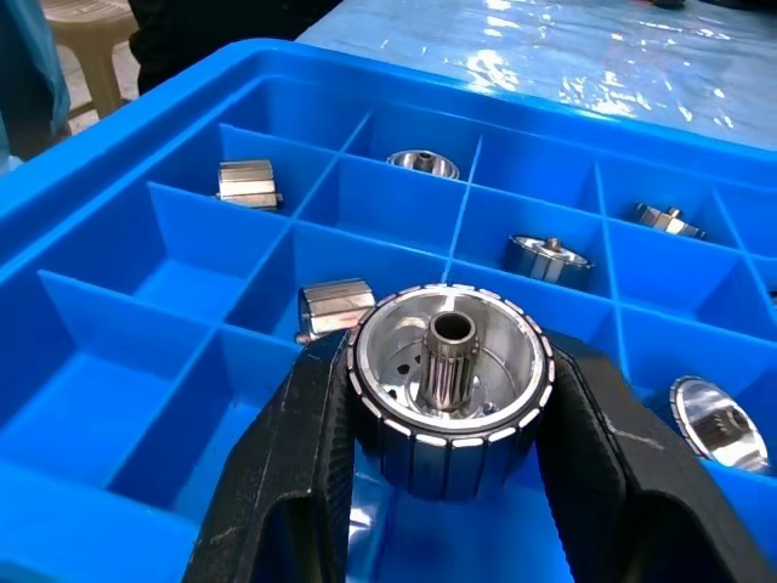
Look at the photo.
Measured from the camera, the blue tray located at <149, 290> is 17.4 cm away.
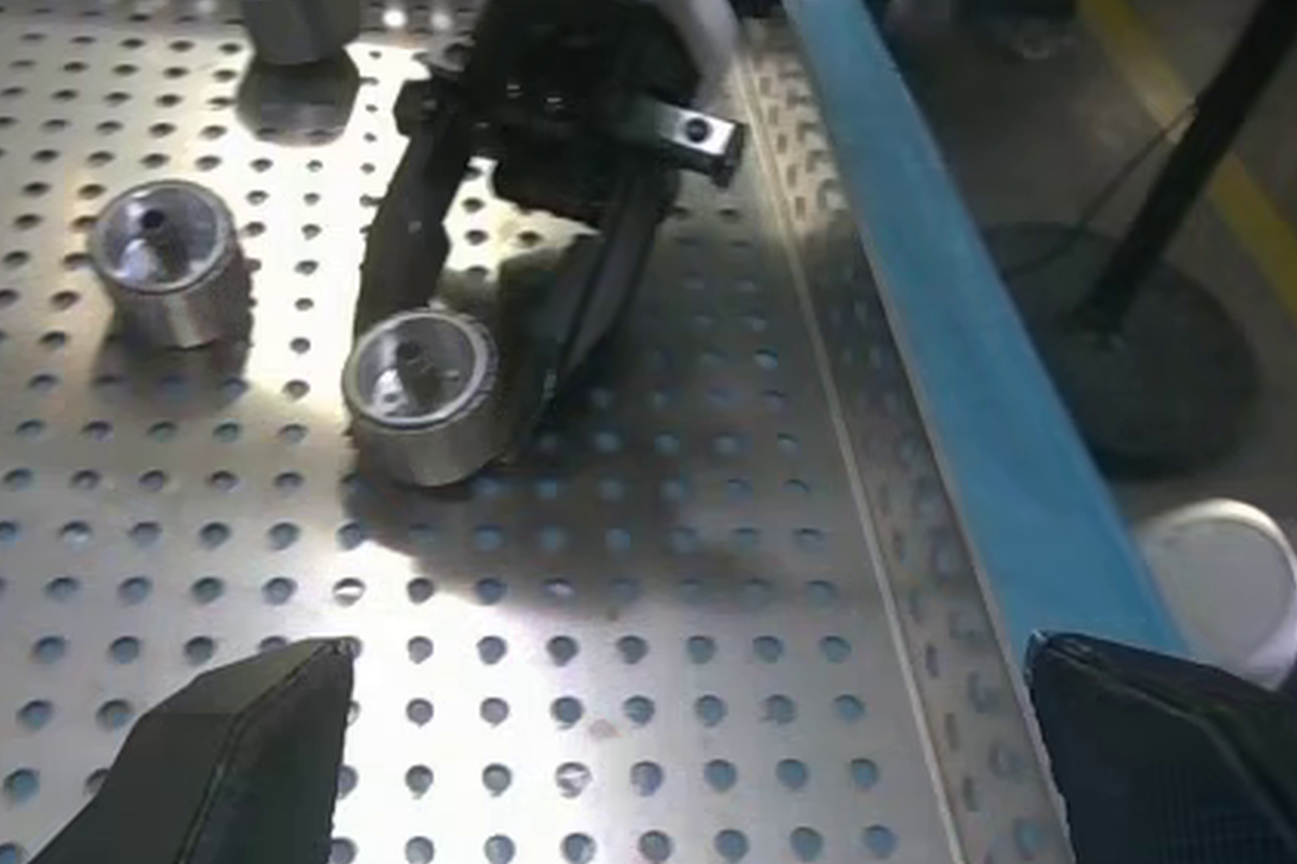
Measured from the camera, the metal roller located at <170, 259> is 28.6 cm away.
